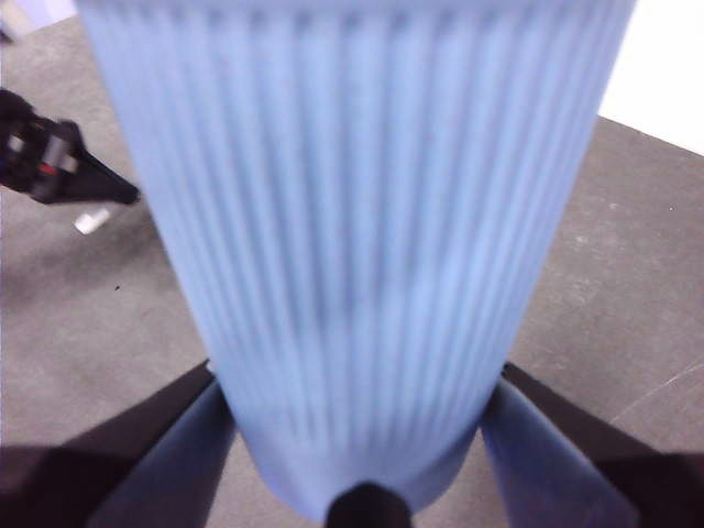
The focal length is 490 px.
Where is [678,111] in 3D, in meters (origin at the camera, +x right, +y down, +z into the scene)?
(0.427, -0.203, 0.669)

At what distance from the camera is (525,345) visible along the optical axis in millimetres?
469

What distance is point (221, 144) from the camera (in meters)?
0.053

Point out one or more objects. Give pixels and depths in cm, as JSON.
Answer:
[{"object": "table", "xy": [615, 318], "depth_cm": 49.8}]

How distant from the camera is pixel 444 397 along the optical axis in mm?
82

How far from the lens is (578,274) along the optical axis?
533 mm

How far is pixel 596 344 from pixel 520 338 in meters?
0.073

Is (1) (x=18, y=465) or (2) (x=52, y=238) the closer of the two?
(1) (x=18, y=465)

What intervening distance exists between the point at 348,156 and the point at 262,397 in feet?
0.158

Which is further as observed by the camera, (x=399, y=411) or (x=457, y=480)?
(x=457, y=480)

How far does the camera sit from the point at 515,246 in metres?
0.066

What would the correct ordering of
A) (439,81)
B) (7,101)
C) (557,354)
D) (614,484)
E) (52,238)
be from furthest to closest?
1. (52,238)
2. (557,354)
3. (7,101)
4. (614,484)
5. (439,81)

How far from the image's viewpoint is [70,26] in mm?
789

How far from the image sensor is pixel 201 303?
0.243ft

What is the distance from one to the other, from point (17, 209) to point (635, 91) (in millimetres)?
776

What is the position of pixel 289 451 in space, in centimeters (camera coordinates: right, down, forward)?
(-1.3, 3.5, 9.1)

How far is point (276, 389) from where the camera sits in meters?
0.079

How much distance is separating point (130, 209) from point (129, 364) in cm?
19.3
